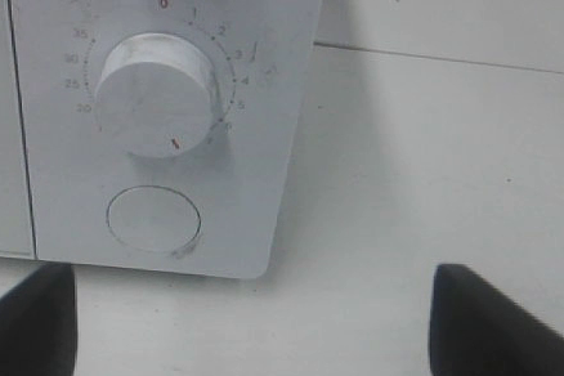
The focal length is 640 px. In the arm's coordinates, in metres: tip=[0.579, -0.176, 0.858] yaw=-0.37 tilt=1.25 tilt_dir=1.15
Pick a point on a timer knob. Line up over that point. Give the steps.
Timer knob: at (160, 94)
Spot straight below the gripper: below the image
Gap right in the image ≈ -0.025 m
Gap up in the image ≈ 0.085 m
Image right, in the arm's axes = (cos(yaw), sin(yaw)) = (cos(-0.37), sin(-0.37)) = (0.932, -0.362)
Image up, in the arm's axes = (-sin(yaw), cos(yaw)) = (0.362, 0.932)
Move = gap right × image right + gap up × image up = -0.025 × (0.932, -0.362) + 0.085 × (0.362, 0.932) = (0.007, 0.088) m
Goal = tip + move = (0.579, -0.176) + (0.007, 0.088) = (0.586, -0.088) m
Distance to move = √(0.007² + 0.088²) = 0.088 m
Lined up before the move (within 0.02 m)? 0.088 ≥ 0.02, so no
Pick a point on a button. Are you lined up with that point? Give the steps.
Button: at (153, 219)
Spot straight below the gripper: below the image
Gap right in the image ≈ -0.024 m
Gap up in the image ≈ 0.099 m
Image right, in the arm's axes = (cos(yaw), sin(yaw)) = (cos(-0.37), sin(-0.37)) = (0.932, -0.362)
Image up, in the arm's axes = (-sin(yaw), cos(yaw)) = (0.362, 0.932)
Move = gap right × image right + gap up × image up = -0.024 × (0.932, -0.362) + 0.099 × (0.362, 0.932) = (0.013, 0.101) m
Goal = tip + move = (0.579, -0.176) + (0.013, 0.101) = (0.592, -0.075) m
Distance to move = √(0.013² + 0.101²) = 0.102 m
Lined up (within 0.02 m)? 0.102 ≥ 0.02, so no
